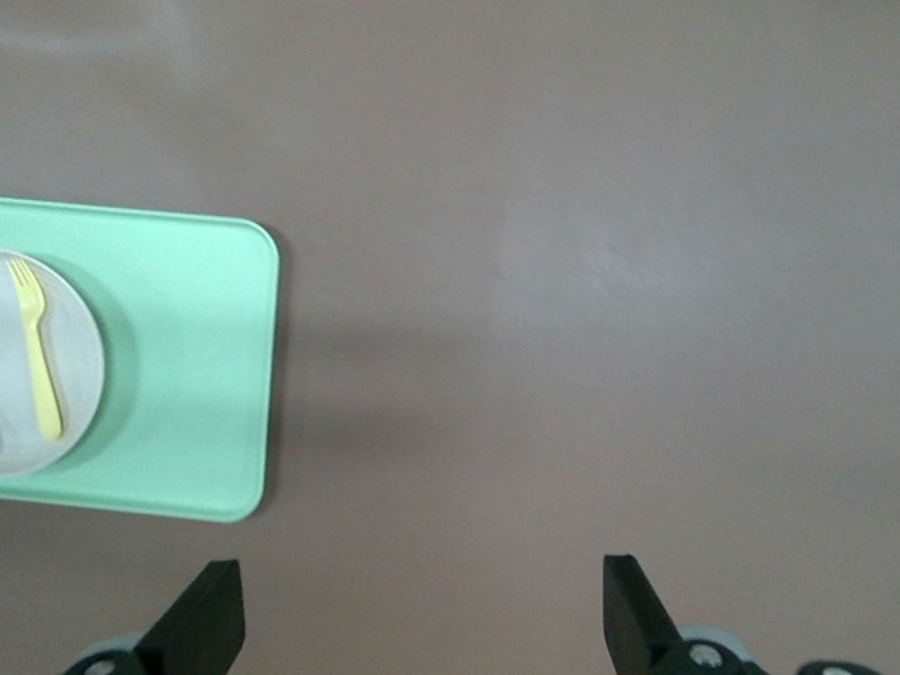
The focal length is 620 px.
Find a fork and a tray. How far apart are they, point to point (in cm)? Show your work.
Fork: pixel (27, 286), depth: about 53.2 cm
Tray: pixel (176, 286), depth: about 53.6 cm
Offset across the image: about 13.0 cm
Depth offset = 53.6 - 53.2 = 0.4 cm
Straight-line distance = sqrt(offset across the image^2 + depth offset^2) = sqrt(13.0^2 + 0.4^2) = 13.0 cm
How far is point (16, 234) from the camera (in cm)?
53.8
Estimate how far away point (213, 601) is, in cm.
13.2
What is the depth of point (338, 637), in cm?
55.8
